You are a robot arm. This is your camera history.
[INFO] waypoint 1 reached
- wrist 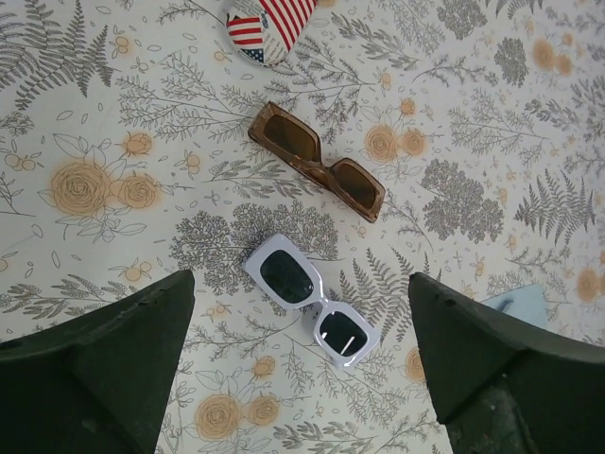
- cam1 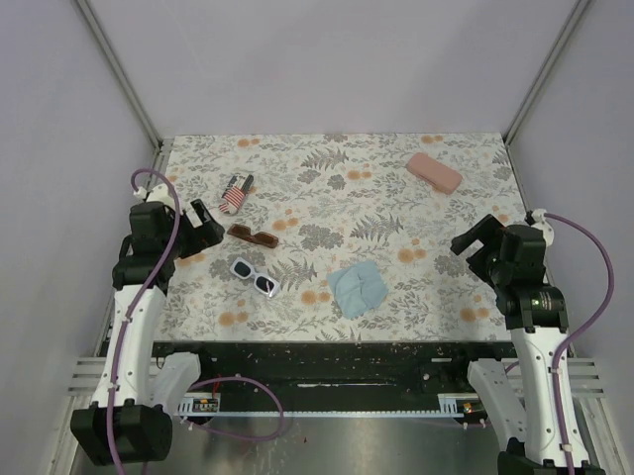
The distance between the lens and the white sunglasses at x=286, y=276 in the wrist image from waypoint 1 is 13 inches.
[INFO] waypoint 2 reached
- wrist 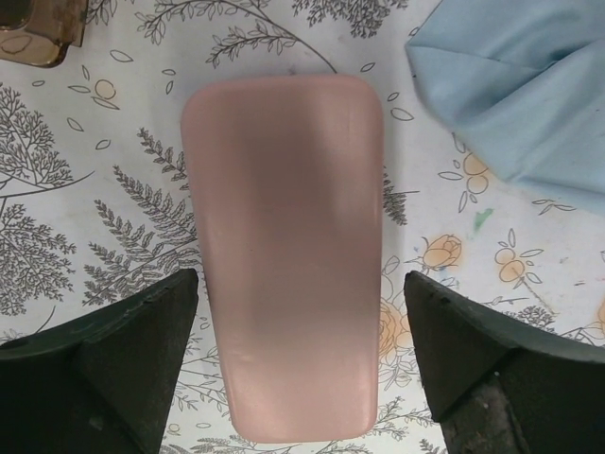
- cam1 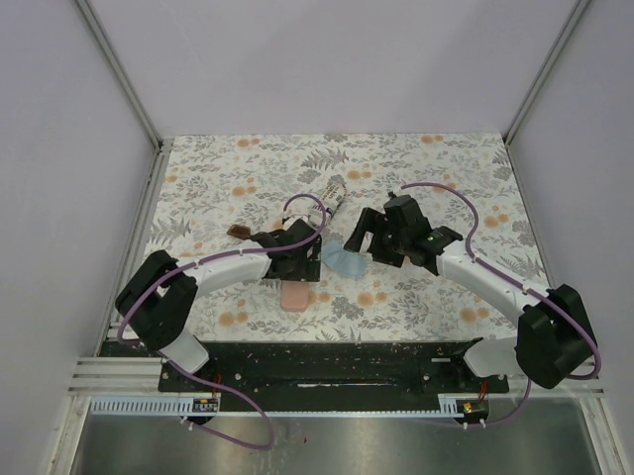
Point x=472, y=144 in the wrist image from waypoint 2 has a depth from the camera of 6 inches.
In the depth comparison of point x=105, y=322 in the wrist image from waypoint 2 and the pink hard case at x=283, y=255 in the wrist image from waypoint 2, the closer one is point x=105, y=322 in the wrist image from waypoint 2.
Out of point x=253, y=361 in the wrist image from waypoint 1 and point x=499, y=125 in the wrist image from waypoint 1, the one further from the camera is point x=499, y=125 in the wrist image from waypoint 1.
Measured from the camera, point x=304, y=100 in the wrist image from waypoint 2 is 5 inches away.
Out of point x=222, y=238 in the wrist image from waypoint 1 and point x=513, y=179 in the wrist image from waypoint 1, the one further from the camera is point x=513, y=179 in the wrist image from waypoint 1.
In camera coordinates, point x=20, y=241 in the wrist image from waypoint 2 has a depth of 6 inches.
